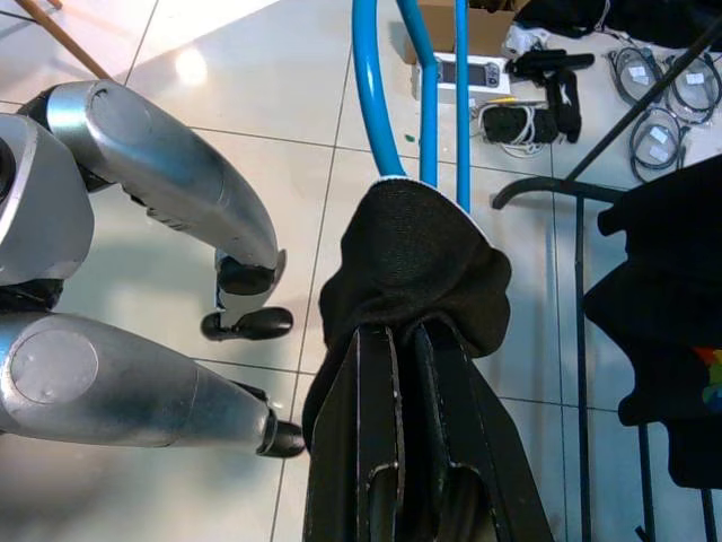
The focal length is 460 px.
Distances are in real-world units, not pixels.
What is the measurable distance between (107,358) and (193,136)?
21.9 centimetres

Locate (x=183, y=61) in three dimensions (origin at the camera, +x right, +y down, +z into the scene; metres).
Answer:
(-0.451, -0.522, 1.174)

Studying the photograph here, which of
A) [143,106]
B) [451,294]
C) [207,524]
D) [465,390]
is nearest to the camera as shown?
[465,390]

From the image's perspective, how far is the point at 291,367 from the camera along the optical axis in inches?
36.87

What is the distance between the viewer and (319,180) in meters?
1.092

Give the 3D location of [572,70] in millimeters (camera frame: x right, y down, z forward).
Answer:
(570, -512, 1200)

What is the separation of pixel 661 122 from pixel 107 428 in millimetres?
1381

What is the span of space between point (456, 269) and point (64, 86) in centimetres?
40.1

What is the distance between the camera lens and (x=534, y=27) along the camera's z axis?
1269 millimetres

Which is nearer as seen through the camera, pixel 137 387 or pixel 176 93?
pixel 137 387

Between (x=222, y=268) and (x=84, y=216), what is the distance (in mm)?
254

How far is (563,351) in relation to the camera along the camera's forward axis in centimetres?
96.4

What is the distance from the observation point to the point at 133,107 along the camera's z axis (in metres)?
0.387

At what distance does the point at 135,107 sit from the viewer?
389 millimetres

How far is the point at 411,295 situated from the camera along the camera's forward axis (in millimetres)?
98

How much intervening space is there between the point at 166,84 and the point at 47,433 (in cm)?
103.7

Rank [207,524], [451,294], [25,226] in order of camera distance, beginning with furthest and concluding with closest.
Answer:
1. [207,524]
2. [25,226]
3. [451,294]

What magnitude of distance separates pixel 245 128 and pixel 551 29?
0.898m

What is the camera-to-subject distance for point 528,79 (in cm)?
120.7

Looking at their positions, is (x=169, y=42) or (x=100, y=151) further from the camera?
(x=169, y=42)

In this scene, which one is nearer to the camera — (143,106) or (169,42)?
(143,106)

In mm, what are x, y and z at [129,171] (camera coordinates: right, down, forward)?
(-194, -79, 386)

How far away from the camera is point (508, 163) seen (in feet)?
3.685
